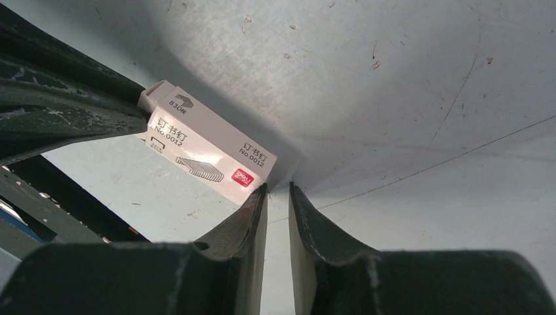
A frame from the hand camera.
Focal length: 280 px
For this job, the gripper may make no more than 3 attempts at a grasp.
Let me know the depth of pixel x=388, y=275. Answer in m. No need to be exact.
0.03 m
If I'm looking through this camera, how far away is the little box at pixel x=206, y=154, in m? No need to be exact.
0.12 m
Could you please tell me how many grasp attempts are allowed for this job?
Up to 3 grasp attempts are allowed.
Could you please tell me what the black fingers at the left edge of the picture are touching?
They are touching one end of a small, pale box with printing on it.
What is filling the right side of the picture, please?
A scuffed, light grey surface
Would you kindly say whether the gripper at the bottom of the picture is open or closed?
It is slightly open, with a narrow gap between its fingertips.
